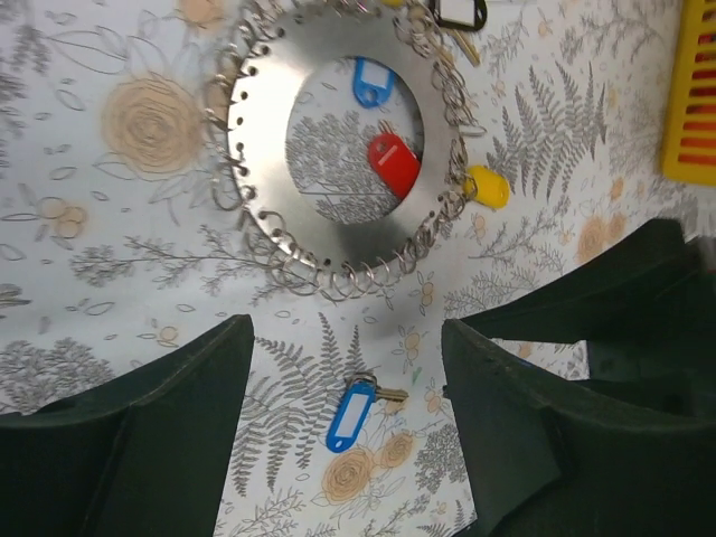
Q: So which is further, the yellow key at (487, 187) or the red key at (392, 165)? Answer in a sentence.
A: Of the yellow key at (487, 187) and the red key at (392, 165), the more remote from the camera is the yellow key.
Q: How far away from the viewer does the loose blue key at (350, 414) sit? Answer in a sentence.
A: The range from the camera to the loose blue key at (350, 414) is 276 mm.
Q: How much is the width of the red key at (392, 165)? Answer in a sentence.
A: Measured across, the red key at (392, 165) comes to 24 mm.
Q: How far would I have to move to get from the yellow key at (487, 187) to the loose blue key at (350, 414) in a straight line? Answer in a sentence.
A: The yellow key at (487, 187) and the loose blue key at (350, 414) sit about 173 mm from each other.
